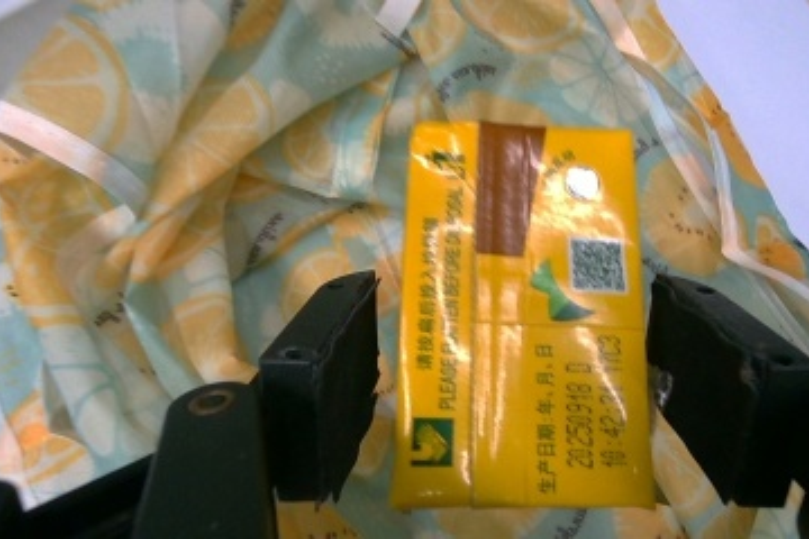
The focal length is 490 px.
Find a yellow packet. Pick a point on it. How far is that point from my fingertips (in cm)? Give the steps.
Where the fingertips would meet: at (503, 298), depth ≈ 11.2 cm
Yellow packet: at (517, 225), depth ≈ 11.0 cm
Forward = object depth - fingertip depth = 11.0 - 11.2 = -0.2 cm
Right of the fingertips ≈ 0.3 cm
Down from the fingertips ≈ -1.6 cm
Straight-line distance = √(forward² + right² + down²) = √((-0.2)² + 0.3² + (-1.6)²) = 1.6 cm
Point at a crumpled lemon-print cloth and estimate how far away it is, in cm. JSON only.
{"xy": [201, 169], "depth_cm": 13.8}
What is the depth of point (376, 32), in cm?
17.4
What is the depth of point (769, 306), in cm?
17.3
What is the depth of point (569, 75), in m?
0.185
